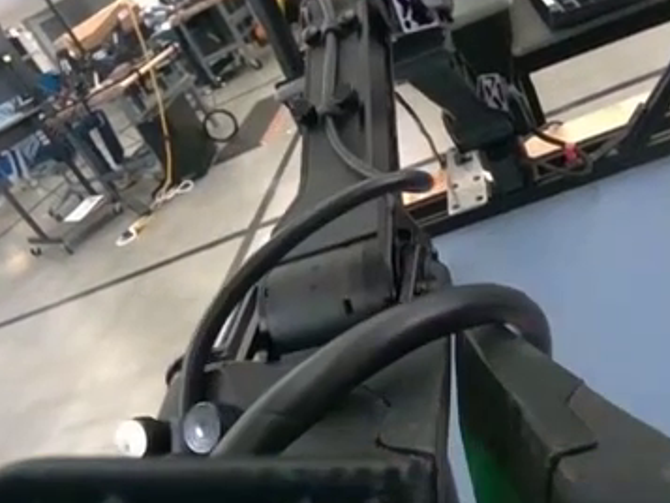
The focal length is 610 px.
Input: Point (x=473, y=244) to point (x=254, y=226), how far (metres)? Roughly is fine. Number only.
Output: 2.8
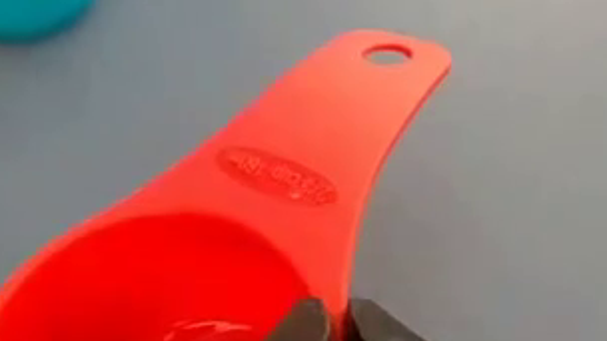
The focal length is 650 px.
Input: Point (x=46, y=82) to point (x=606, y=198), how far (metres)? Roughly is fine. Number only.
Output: 0.2
